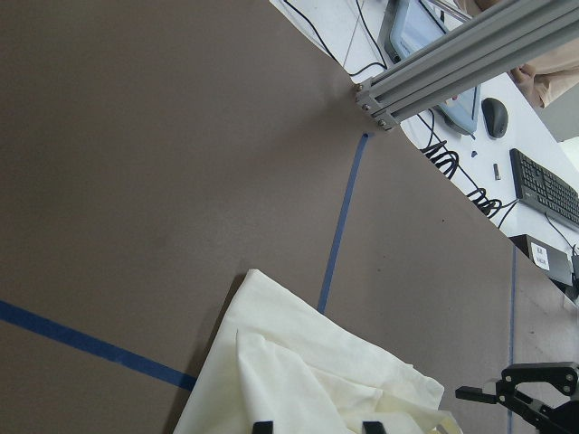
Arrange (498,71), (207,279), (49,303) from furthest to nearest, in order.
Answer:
1. (498,71)
2. (207,279)
3. (49,303)

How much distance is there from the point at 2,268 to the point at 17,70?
0.458 feet

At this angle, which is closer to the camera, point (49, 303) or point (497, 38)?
point (49, 303)

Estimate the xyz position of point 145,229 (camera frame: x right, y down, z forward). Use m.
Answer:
(-0.112, 0.008, 0.325)

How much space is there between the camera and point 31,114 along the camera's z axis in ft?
0.955

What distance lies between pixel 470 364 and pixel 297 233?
0.338 meters

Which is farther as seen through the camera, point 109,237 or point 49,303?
point 109,237

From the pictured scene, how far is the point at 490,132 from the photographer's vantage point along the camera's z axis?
106.4cm

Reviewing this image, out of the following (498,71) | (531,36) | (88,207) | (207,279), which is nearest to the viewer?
(88,207)

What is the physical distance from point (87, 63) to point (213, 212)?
15.1 cm

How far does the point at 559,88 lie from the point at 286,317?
1679mm

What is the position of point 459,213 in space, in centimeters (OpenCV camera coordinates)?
(26.1, -0.9, 64.9)

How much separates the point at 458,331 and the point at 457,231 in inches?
5.85

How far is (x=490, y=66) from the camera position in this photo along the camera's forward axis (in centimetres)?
44.2

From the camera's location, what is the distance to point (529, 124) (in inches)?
50.54

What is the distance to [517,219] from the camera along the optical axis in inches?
41.07

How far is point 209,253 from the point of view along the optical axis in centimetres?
35.6

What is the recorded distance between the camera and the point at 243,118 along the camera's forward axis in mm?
414

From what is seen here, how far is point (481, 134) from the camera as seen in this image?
1031mm

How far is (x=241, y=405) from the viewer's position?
0.338 metres

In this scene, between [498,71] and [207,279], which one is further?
[498,71]

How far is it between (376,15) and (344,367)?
70.4 centimetres

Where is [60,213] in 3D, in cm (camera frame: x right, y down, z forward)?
(-15.8, -0.4, 28.9)
